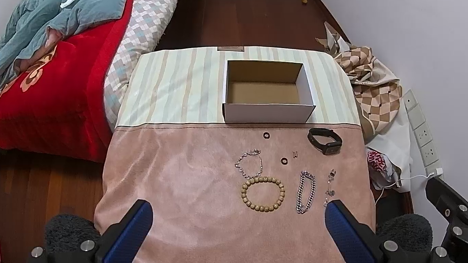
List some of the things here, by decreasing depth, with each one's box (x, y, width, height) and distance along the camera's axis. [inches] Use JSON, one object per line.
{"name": "brown checkered cloth", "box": [317, 23, 86, 118], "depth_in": 29.8}
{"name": "white cardboard box", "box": [223, 60, 92, 63], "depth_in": 18.6}

